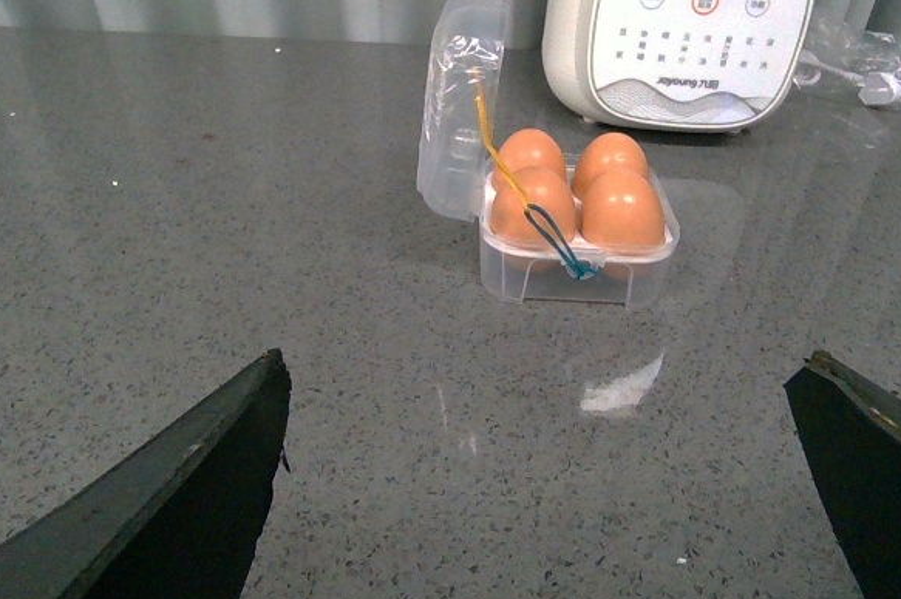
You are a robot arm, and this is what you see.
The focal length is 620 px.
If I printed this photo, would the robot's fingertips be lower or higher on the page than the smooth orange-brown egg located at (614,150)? lower
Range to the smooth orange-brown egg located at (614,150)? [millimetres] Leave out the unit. 334
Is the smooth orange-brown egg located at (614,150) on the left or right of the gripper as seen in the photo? right
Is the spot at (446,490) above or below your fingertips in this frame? below
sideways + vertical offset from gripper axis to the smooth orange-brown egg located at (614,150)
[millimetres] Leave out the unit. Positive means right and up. 62, -53
